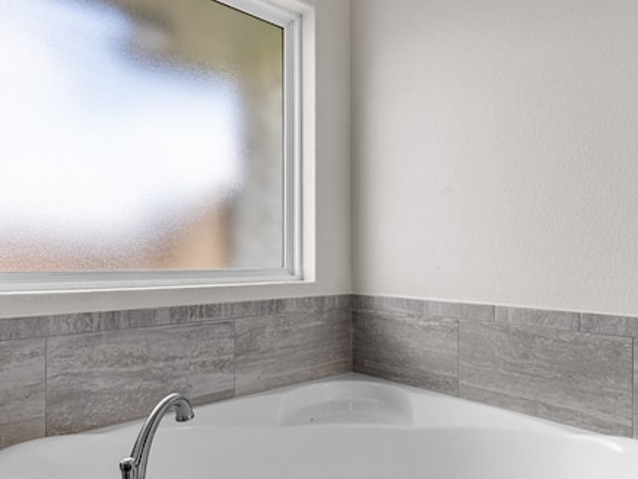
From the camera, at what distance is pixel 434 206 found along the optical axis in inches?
82.4

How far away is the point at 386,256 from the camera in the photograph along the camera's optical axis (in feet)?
7.47

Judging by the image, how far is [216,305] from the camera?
6.37 ft

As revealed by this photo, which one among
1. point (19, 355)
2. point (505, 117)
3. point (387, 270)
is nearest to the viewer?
point (19, 355)

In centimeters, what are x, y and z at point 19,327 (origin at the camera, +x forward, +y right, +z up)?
(151, -80, -24)

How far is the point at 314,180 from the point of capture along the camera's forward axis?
2.31 metres

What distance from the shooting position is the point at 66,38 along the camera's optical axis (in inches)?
69.6

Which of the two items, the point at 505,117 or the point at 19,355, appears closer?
the point at 19,355

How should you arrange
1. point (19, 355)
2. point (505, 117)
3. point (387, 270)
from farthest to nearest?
point (387, 270) > point (505, 117) > point (19, 355)

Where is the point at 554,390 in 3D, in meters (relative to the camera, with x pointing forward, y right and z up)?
(1.70, 0.77, -0.50)

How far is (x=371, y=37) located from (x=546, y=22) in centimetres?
81

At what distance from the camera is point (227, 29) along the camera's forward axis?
2.19 meters

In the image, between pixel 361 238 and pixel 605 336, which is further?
pixel 361 238

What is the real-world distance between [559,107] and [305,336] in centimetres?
128

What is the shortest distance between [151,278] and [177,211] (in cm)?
27

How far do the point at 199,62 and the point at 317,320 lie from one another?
3.66ft

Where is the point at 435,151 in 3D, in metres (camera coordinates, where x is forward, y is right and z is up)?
(2.09, 0.46, 0.34)

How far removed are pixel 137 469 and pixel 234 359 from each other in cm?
91

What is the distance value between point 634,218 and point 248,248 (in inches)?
55.5

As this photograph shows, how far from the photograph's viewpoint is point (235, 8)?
221cm

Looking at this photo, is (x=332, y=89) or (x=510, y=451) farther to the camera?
(x=332, y=89)

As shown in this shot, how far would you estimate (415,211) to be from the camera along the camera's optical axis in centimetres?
216

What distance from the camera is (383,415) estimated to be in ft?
6.63
